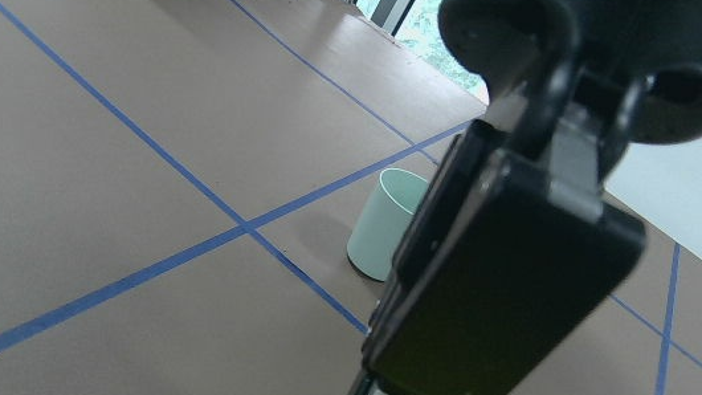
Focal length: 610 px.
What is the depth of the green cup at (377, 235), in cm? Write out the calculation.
True span ~ 10.1 cm
Edge pixels: (361, 271), (407, 171)
Span in the image = sqrt((407 - 361)**2 + (271 - 171)**2) = 110 px
Depth = focal length * true span / span in the image = 610 * 10.1 / 110 = 56.0 cm
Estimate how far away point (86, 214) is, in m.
0.46
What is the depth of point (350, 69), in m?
0.96
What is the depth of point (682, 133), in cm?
15.1
